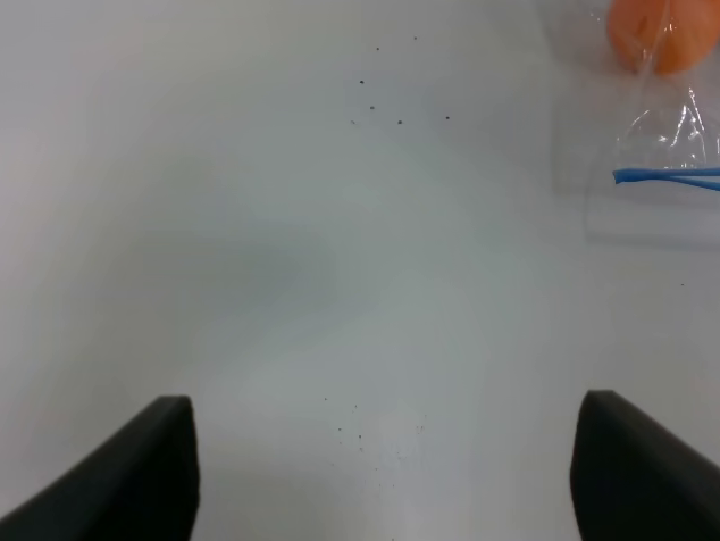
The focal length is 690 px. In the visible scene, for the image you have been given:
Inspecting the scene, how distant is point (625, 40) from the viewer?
0.53 metres

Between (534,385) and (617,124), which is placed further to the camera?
(617,124)

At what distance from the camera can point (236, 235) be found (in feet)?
1.42

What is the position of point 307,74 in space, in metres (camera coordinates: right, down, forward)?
(-0.039, -0.144, 0.509)

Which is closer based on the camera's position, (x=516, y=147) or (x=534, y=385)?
(x=534, y=385)

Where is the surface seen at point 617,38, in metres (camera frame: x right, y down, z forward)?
(0.196, -0.177, 0.531)

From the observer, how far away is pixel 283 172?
1.511 ft

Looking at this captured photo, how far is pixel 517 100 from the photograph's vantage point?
496 millimetres

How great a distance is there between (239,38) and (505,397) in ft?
1.10

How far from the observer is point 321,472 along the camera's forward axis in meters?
0.36

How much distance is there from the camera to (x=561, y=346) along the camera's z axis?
0.40m

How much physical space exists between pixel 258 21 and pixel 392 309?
27.3 centimetres

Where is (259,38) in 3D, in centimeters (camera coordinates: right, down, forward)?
(-7.7, -17.7, 52.9)

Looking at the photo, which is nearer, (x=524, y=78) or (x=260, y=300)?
(x=260, y=300)

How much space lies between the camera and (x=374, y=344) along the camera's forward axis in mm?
394

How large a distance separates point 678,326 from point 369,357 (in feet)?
0.59

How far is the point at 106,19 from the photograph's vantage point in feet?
1.77

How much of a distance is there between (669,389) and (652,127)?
0.20 m

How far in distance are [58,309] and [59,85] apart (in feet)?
0.61

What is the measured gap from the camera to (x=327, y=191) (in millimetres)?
452

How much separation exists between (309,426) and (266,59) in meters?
0.28
